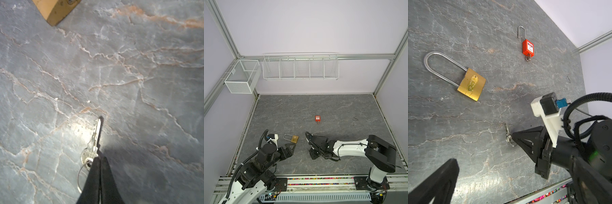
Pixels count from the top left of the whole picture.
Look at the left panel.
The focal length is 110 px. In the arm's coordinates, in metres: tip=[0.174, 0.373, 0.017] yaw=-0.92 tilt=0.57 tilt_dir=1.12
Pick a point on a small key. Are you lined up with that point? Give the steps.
Small key: pixel (96, 136)
Spot straight below the gripper: (100, 159)
Error right in the picture ~ -0.003 m
Error up in the picture ~ 0.019 m
Picture right, in the arm's axes = (cos(yaw), sin(yaw)) = (cos(-0.92), sin(-0.92)) = (0.606, -0.796)
Picture up, in the arm's axes = (-sin(yaw), cos(yaw)) = (0.796, 0.606)
Move = error right * picture right + error up * picture up = -0.003 * (0.606, -0.796) + 0.019 * (0.796, 0.606) = (0.013, 0.014) m
New position = tip + move = (0.174, 0.373) + (0.013, 0.014) = (0.187, 0.387) m
Distance to move = sqrt(0.013**2 + 0.014**2) = 0.019 m
Lined up (within 0.02 m)? 0.019 < 0.02, so yes
